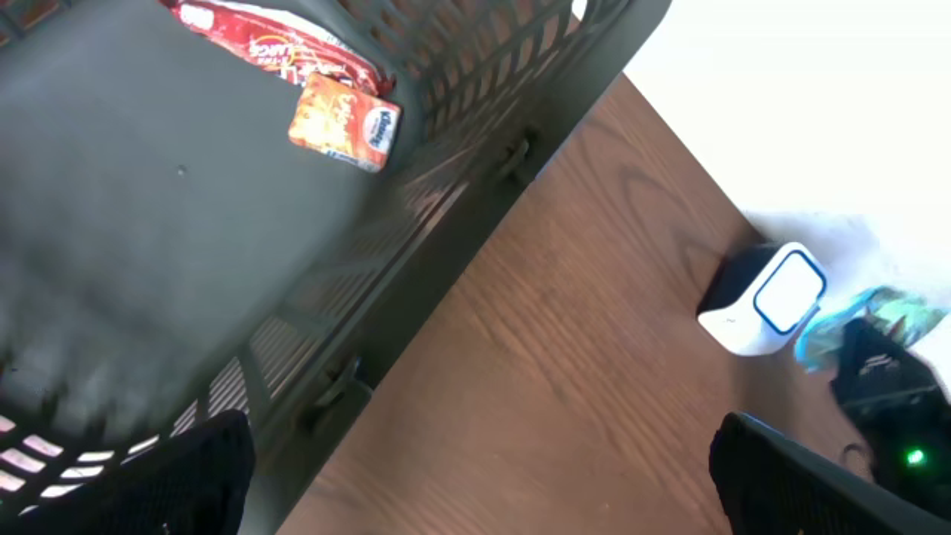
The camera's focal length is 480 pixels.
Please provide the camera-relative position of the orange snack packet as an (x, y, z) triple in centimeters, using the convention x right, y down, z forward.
(-10.2, -10.9, 36.5)
